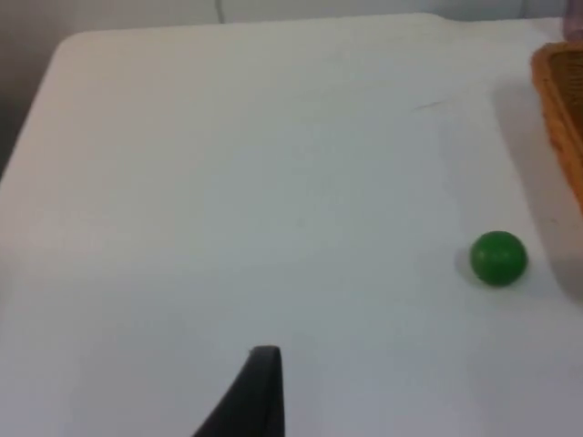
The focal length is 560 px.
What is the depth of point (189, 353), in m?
0.43
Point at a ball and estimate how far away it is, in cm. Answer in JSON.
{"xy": [498, 259], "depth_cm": 44.0}
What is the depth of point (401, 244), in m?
0.50
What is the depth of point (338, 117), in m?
0.62
